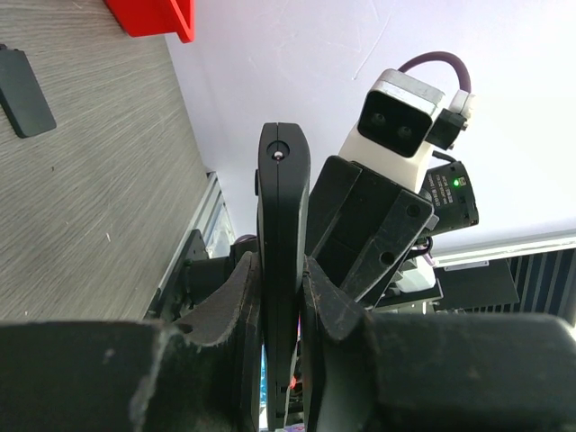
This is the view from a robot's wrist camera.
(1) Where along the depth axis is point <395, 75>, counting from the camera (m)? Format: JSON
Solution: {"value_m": 0.20}
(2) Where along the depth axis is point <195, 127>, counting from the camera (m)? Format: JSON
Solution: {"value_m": 0.69}
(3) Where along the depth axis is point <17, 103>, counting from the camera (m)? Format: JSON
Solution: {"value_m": 0.24}
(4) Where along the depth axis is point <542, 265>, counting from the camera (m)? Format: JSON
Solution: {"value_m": 3.12}
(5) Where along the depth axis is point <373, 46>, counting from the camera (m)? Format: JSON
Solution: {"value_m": 0.63}
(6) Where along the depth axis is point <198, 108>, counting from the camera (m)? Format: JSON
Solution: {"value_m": 0.67}
